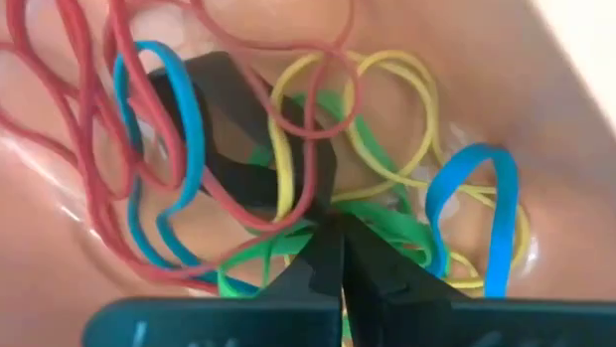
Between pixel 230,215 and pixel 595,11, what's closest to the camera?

Pixel 595,11

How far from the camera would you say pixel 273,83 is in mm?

96 millimeters

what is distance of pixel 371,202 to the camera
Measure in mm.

105 millimeters

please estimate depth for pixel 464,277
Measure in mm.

111 millimeters

